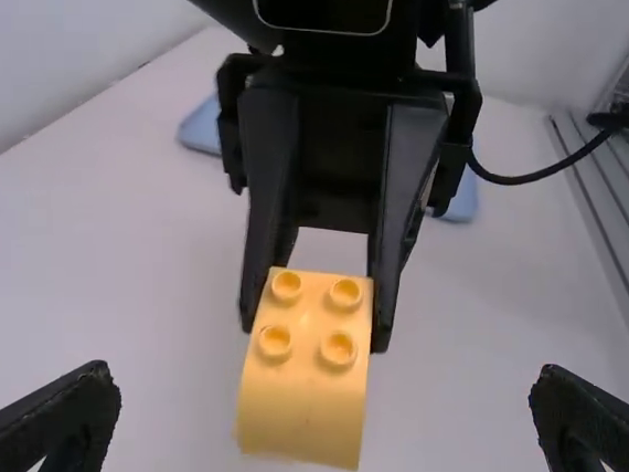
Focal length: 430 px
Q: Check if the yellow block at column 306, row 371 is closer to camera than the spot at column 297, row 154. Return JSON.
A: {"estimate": true}
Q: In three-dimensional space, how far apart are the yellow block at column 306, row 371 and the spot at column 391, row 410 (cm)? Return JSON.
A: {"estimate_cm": 23.7}
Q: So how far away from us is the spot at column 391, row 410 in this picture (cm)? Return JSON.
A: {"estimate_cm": 31.4}
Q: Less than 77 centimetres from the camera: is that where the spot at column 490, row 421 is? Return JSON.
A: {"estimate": true}
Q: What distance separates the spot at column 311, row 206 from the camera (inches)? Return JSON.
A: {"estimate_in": 7.2}
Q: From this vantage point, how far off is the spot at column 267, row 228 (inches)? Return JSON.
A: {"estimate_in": 4.9}
